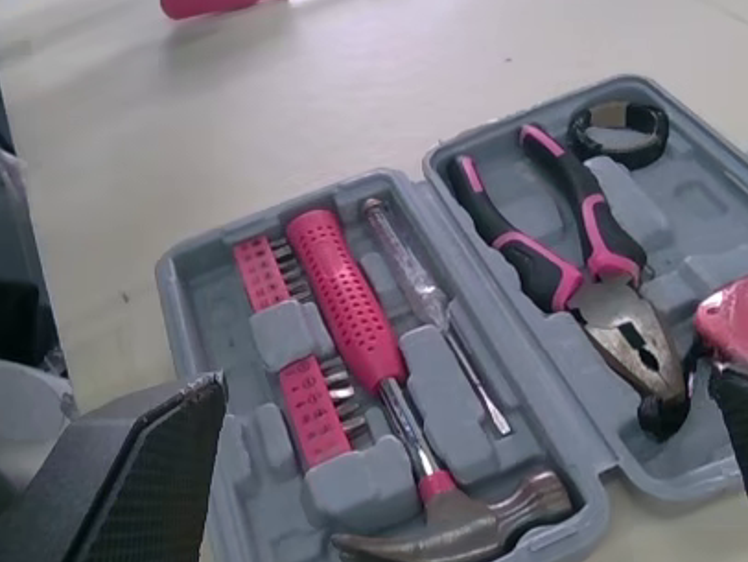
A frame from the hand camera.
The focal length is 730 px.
Q1. Depth estimate for the pink perforated handle at pixel (363, 334), please. Answer in cm.
A1. The camera is 27.9 centimetres from the pink perforated handle at pixel (363, 334).

Q2. Do you know how wide the pink perforated handle at pixel (363, 334) is, in cm?
A2. Roughly 2.1 centimetres.

Q3. depth from camera for the pliers at pixel (621, 321)
Answer in cm.
A3. Its depth is about 26.8 centimetres.

Q4. Farther one, the hammer at pixel (465, 533) or the tool case at pixel (715, 210)?
A4. The tool case is further away.

